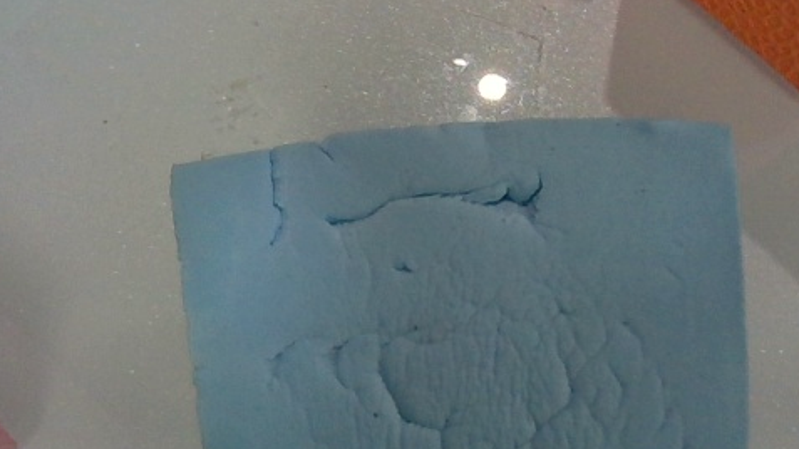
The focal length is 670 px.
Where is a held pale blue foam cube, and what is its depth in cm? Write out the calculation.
Pixel: (473, 389)
Edge pixels: (198, 402), (747, 385)
Size in pixels = sqrt((747 - 198)**2 + (402 - 385)**2) = 549 px
Physical size ~ 5.5 cm
Distance from the camera = focal length * physical size / size in pixels = 670 * 5.5 / 549 = 6.7 cm
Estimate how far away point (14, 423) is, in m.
0.153
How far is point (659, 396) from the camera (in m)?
0.065
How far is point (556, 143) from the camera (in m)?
0.067
